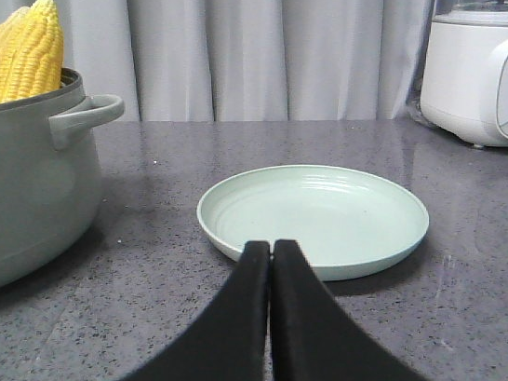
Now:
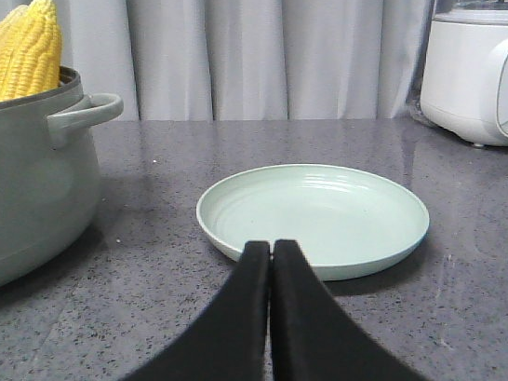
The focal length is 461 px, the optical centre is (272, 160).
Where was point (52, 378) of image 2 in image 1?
[54, 378]
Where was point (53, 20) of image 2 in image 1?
[55, 21]
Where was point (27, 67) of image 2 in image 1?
[29, 68]
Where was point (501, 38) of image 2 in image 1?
[501, 39]
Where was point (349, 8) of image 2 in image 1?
[349, 10]
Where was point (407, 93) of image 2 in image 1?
[407, 94]
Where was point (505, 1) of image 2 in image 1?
[505, 2]
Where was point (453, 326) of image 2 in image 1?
[453, 326]
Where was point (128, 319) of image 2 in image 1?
[130, 318]
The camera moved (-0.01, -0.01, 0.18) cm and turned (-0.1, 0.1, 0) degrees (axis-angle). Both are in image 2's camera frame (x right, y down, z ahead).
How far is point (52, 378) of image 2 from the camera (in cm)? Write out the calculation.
In image 1: (54, 378)
Lens distortion: small
With the camera's turn undone = (54, 378) rotated by (0.1, -0.1, 0) degrees = (53, 377)
Shift in x = 53 - 52 = 1 px, too small to triangulate
Depth by eye ≈ 26.2 cm
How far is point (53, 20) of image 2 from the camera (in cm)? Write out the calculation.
In image 1: (55, 21)
Lens distortion: small
With the camera's turn undone = (55, 21) rotated by (0.1, -0.1, 0) degrees = (54, 20)
Shift in x = 54 - 53 = 1 px, too small to triangulate
Depth by eye ≈ 40.5 cm
